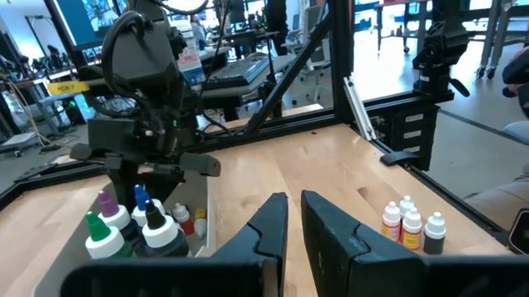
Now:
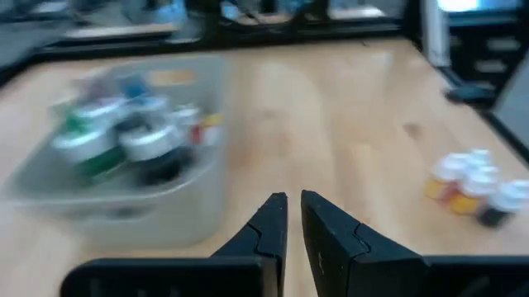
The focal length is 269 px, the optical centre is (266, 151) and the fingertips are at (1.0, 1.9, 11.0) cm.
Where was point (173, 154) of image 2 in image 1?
[177, 241]
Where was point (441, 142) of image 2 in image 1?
[386, 196]
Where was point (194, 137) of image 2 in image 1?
[187, 228]
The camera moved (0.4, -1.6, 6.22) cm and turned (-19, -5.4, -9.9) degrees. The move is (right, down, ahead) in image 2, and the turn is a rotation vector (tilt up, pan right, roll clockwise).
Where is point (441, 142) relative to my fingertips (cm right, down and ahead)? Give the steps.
Same point in image 1: (386, 196)
Lens distortion: small
Corrected for the turn = (386, 196) rotated by (19, 5.4, 9.9) degrees = (414, 129)
Disparity in x = 414 - 441 = -27 px
Pixels from centre = 414 - 266 = 148 px
Depth = (focal length * move right - pixels from centre * move ahead) / disparity = (269 * 0.4 - 148 * 6.22) / (-27) = (107.6 - 920.56) / (-27) = -812.96 / (-27) = 30.1 cm
Right of the camera: about 19.8 cm
Down from the camera: about -1.0 cm
Offset = (right, down, depth) - fingertips = (19.8, -1.0, 30.1) - (1.0, 1.9, 11.0) = (18.8, -2.9, 19.1) cm
If I closed now, would that point be between the fingertips? no
